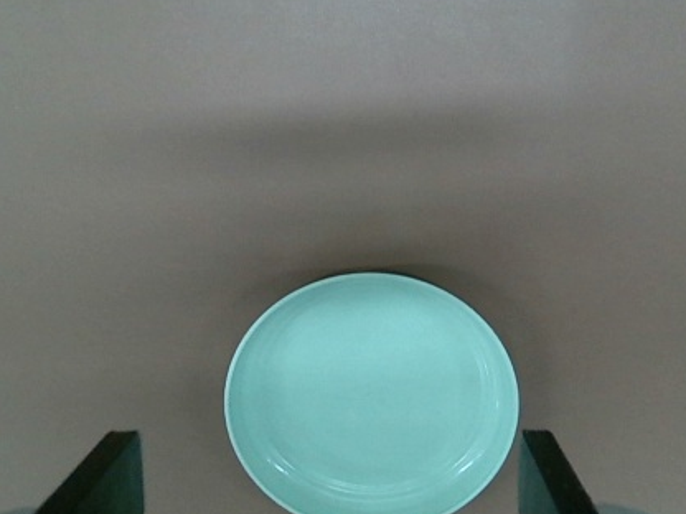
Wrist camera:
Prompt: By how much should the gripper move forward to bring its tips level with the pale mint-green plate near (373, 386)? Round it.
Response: Approximately 11 in.

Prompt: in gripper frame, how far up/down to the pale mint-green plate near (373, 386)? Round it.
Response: Down: 4 in.

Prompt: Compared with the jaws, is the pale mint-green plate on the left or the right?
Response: Right.

